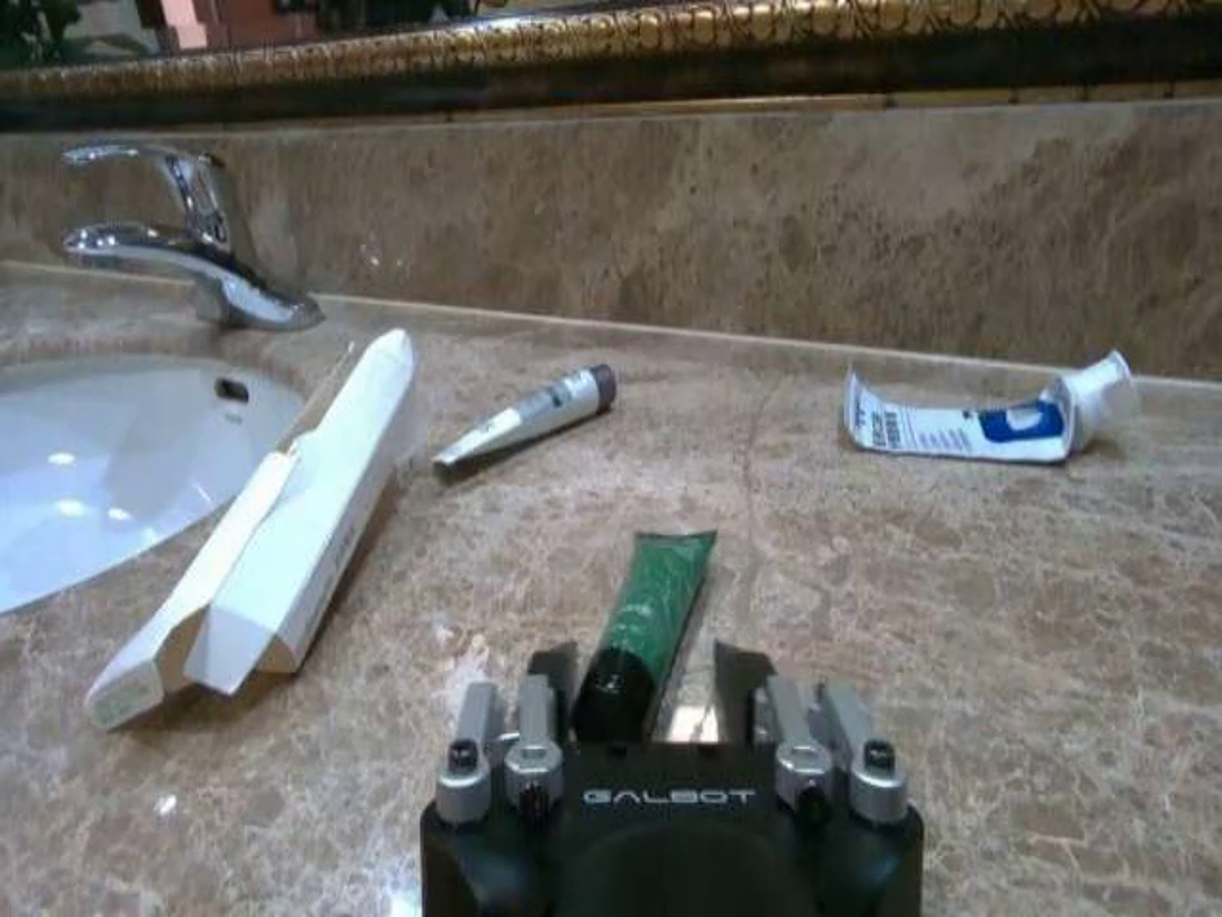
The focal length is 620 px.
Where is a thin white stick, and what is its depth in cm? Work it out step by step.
Location: (526, 419)
Endpoints: (440, 465), (613, 379)
Size in the image = √((613 − 440)² + (465 − 379)²) = 193 px
Real size ≈ 11.6 cm
Distance = focal length × real size / size in the image = 620 × 11.6 / 193 = 37.3 cm
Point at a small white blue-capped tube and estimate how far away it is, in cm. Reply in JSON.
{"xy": [982, 423], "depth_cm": 35.4}
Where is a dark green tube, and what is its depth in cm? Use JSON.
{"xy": [653, 600], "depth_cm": 23.1}
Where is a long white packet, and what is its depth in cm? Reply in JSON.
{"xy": [285, 528], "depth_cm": 24.3}
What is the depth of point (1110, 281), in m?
0.383
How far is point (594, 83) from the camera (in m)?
0.471
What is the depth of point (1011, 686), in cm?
21.7
